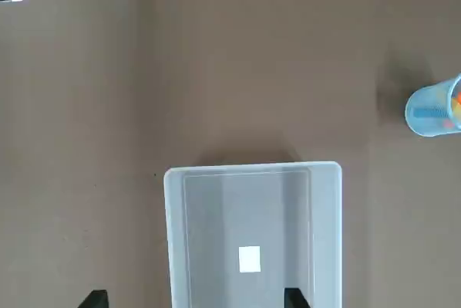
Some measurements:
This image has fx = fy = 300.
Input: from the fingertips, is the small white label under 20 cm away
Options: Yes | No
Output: No
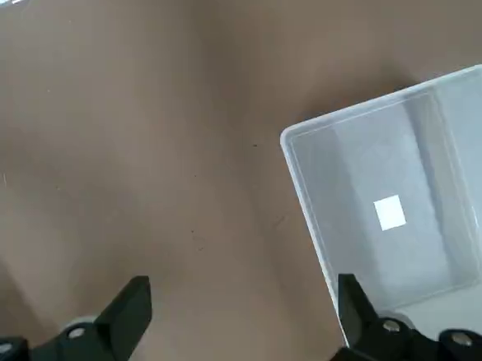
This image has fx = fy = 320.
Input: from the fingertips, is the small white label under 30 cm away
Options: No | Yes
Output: No
